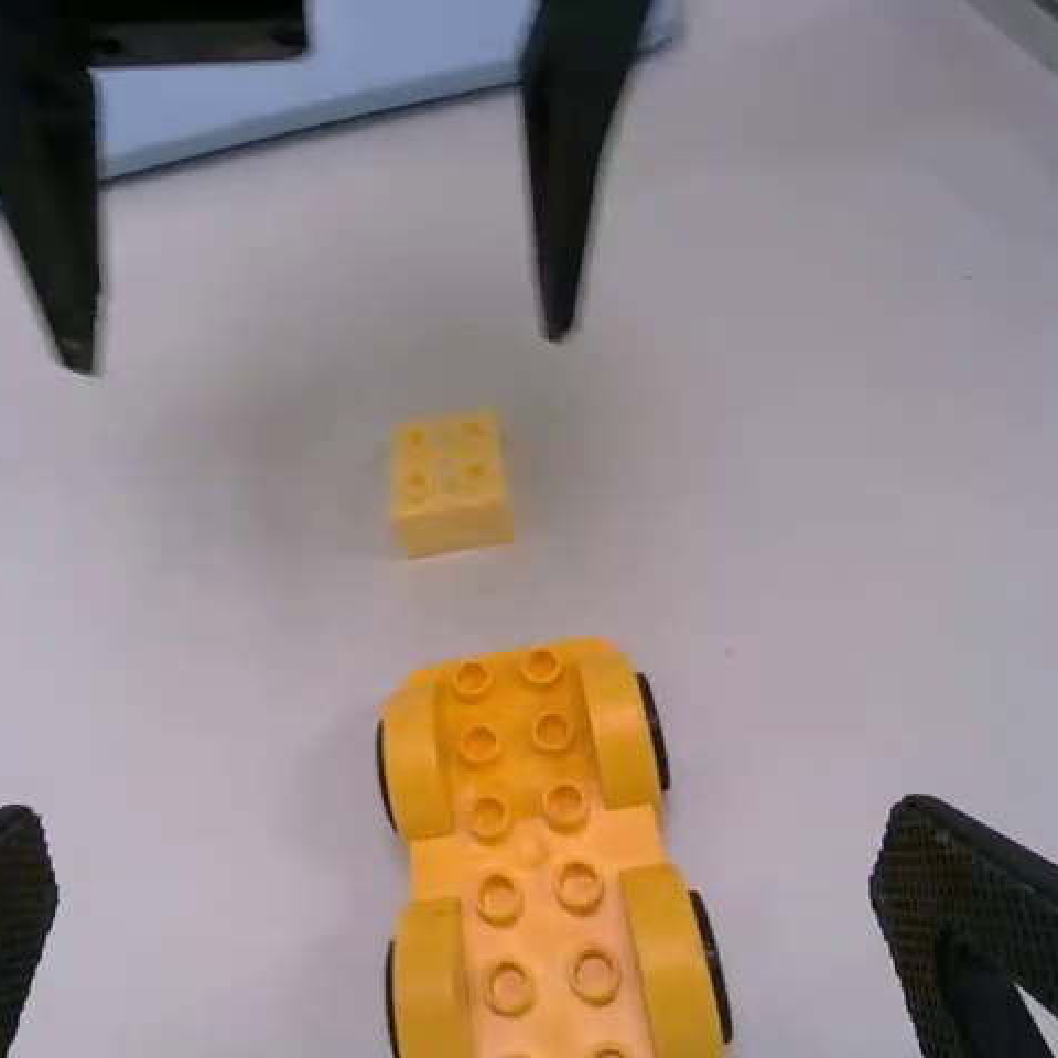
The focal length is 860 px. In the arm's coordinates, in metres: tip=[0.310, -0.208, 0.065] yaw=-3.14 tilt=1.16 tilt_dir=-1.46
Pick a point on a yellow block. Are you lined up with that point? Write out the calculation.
Yellow block: at (578, 942)
Going straight down, the gripper lands at: (574, 997)
Offset right in the picture ~ 0.001 m
Offset up in the picture ~ 0.010 m
Picture right, in the arm's axes = (cos(yaw), sin(yaw)) = (cos(-3.14), sin(-3.14)) = (-1.000, -0.002)
Picture up, in the arm's axes = (-sin(yaw), cos(yaw)) = (0.002, -1.000)
Move = offset right * picture right + offset up * picture up = 0.001 * (-1.000, -0.002) + 0.010 * (0.002, -1.000) = (-0.001, -0.010) m
Goal = tip + move = (0.310, -0.208) + (-0.001, -0.010) = (0.309, -0.218) m
Length of the move = sqrt((-0.001)**2 + (-0.010)**2) = 0.010 m
Lined up (within 0.02 m)? 0.010 < 0.02, so yes
